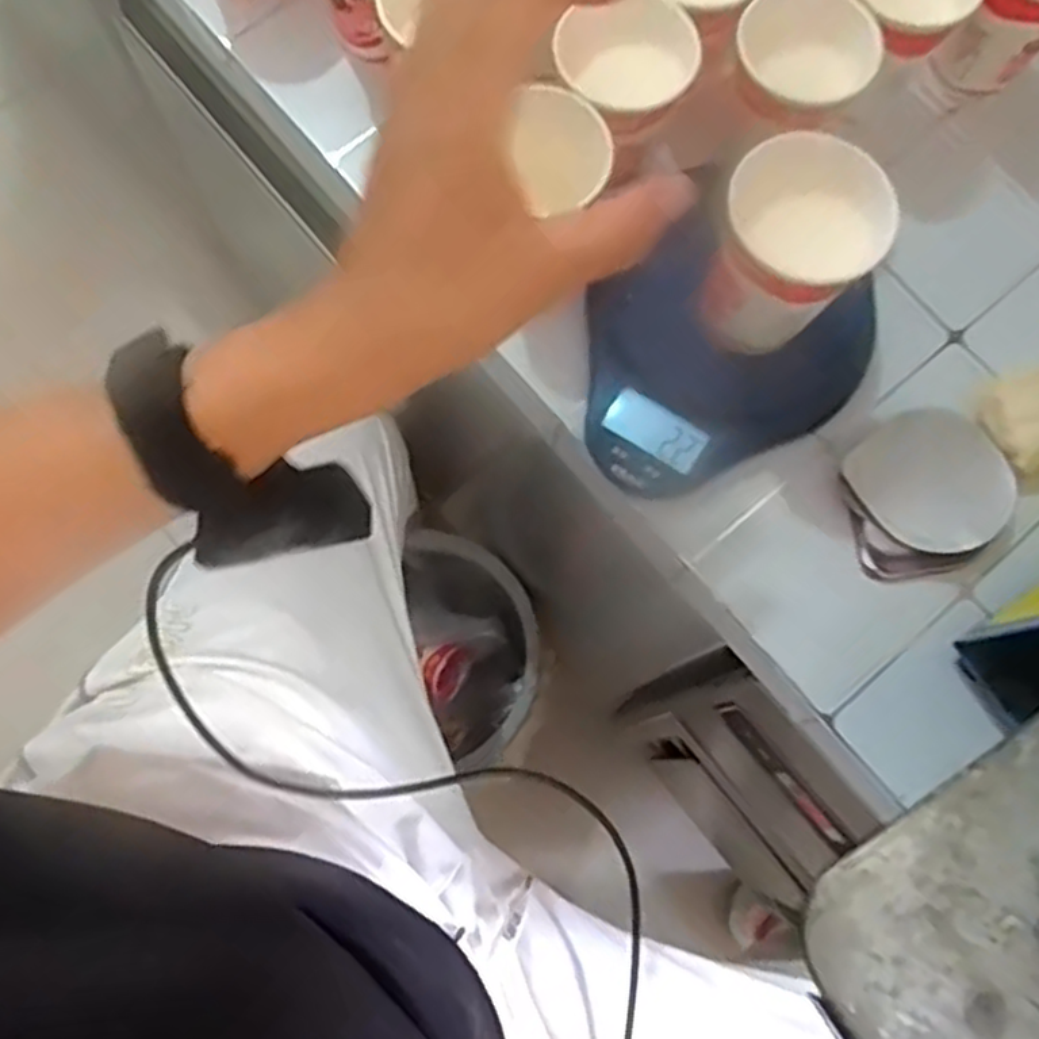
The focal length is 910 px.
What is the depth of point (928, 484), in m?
0.441
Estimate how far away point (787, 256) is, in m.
0.370
